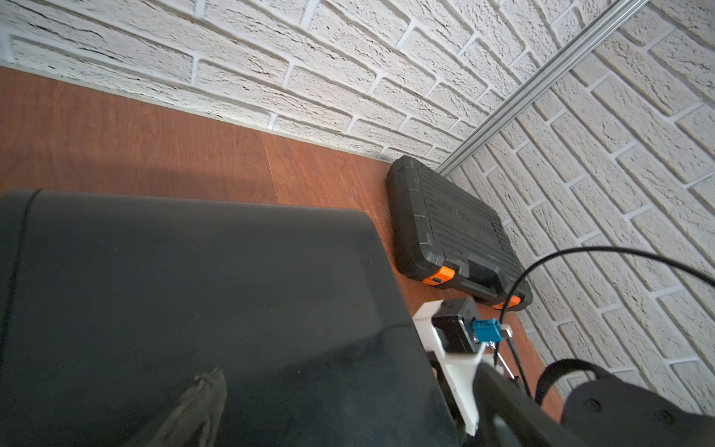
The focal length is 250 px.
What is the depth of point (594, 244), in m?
0.57
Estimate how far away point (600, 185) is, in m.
0.56
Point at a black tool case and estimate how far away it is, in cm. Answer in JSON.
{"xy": [448, 228], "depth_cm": 50.8}
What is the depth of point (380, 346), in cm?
15.1
